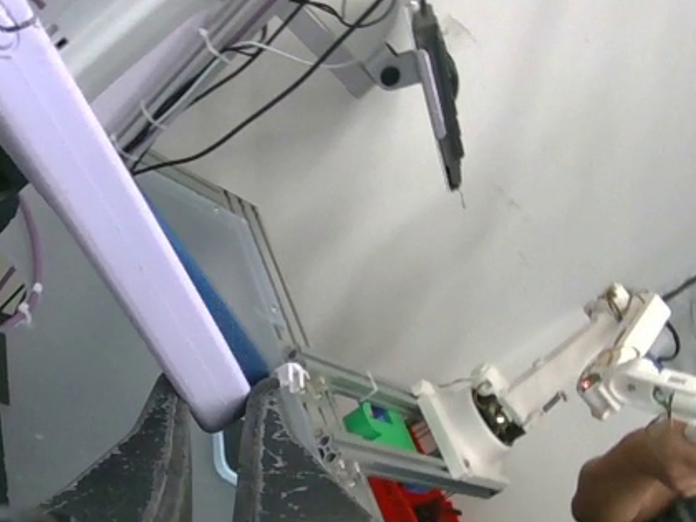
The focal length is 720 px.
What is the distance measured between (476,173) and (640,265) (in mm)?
956

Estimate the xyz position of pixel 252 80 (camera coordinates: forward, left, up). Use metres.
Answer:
(0.867, 0.116, 0.216)

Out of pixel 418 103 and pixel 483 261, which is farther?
pixel 483 261

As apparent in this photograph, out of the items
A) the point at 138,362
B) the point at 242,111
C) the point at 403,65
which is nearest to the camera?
the point at 138,362

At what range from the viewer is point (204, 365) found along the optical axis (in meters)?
0.12

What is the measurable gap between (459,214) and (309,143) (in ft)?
1.67

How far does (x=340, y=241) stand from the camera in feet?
4.87

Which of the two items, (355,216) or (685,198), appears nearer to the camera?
(355,216)

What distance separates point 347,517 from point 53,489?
0.46m

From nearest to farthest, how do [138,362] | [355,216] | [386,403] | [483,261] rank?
[138,362] → [386,403] → [355,216] → [483,261]

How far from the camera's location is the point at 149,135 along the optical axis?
0.82 meters

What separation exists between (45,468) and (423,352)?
168.2 centimetres

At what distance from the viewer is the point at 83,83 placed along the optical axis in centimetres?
43.6

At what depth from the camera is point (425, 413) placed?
39.79 inches

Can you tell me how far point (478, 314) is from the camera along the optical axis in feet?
6.72

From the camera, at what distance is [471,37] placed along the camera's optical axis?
1.20m

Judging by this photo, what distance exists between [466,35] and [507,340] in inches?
51.00

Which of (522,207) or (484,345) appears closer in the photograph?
(522,207)

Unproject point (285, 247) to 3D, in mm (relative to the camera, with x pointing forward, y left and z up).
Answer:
(1406, 125, 25)

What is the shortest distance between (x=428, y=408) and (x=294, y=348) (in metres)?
0.26

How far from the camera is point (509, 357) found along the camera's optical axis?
94.33 inches

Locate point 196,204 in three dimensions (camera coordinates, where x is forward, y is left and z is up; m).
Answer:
(0.940, 0.202, 0.075)

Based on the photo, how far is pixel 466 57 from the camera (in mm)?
1232
